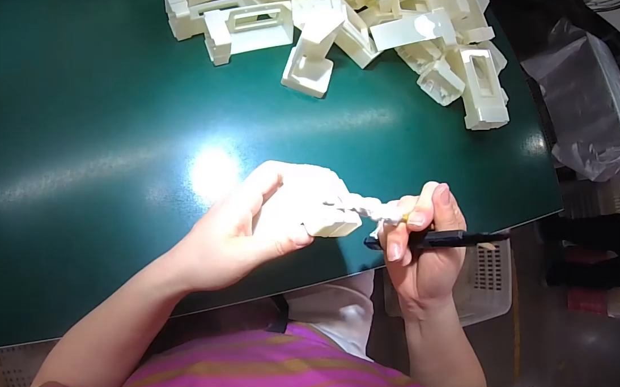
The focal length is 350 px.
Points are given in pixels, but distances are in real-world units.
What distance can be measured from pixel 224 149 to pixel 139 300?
19.4 centimetres

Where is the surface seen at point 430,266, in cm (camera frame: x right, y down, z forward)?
(9.9, 5.5, 26.6)

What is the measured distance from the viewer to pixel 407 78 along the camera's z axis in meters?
0.463

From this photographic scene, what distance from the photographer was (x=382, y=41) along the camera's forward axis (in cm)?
41.9

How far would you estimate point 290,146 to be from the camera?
398 millimetres

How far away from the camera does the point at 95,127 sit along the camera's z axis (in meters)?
0.337

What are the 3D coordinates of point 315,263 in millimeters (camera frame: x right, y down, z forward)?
(7, 76, 376)

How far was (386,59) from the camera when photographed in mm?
461

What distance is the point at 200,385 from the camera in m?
0.223

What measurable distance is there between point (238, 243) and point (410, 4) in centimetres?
44.3

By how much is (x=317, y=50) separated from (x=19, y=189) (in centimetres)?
39.6

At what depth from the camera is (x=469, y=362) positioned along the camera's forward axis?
12.27 inches

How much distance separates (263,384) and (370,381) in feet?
0.314

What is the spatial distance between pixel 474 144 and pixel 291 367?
0.403m

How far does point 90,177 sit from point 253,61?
0.237 meters

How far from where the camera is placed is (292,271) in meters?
0.371

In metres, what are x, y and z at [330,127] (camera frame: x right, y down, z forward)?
(0.026, -0.079, 0.416)

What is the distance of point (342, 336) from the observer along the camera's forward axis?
0.484m
